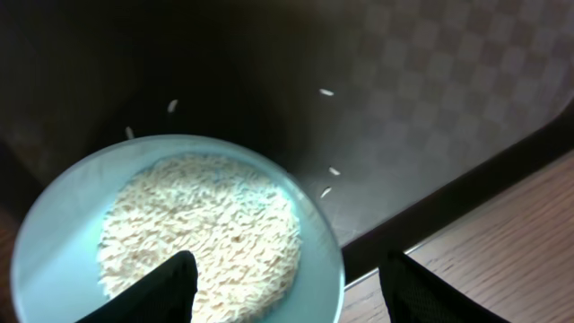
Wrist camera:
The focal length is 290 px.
Prompt: how much sideways and how much vertical for the gripper to target the light-blue cup
Answer in centimeters. Return JSON. Count right and up as positive.
Response: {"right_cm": -8.9, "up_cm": -2.1}

Prompt: How much more forward travel do the fingers need to be level with the light-blue cup? Answer in centimeters. Return JSON.
Response: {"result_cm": 0.8}

